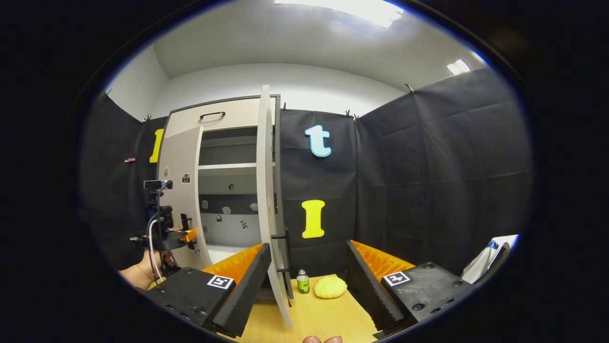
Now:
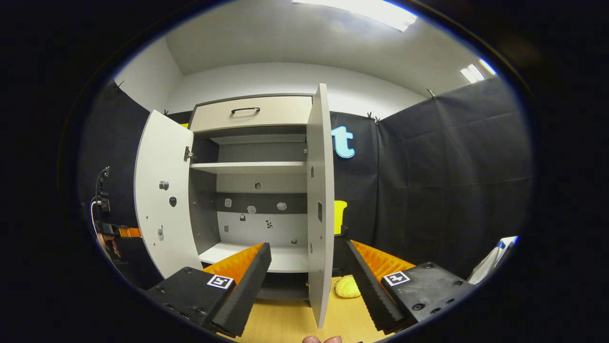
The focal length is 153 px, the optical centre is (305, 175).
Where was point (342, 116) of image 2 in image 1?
[319, 115]
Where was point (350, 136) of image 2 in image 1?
[326, 135]
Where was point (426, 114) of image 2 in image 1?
[404, 109]
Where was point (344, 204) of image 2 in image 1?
[322, 203]
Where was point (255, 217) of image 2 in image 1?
[231, 218]
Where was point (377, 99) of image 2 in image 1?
[358, 97]
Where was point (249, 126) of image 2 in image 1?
[216, 130]
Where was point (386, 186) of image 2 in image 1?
[365, 184]
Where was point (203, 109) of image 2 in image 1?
[177, 115]
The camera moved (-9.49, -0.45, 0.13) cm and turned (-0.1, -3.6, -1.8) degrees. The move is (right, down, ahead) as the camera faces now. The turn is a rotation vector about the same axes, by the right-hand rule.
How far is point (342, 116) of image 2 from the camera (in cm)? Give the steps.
Match in image 1: (319, 115)
Lens distortion: too large to triangulate
Depth by eye ≈ 104.8 cm
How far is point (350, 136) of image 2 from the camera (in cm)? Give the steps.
Match in image 1: (326, 135)
Lens distortion: too large to triangulate
Depth by eye ≈ 96.4 cm
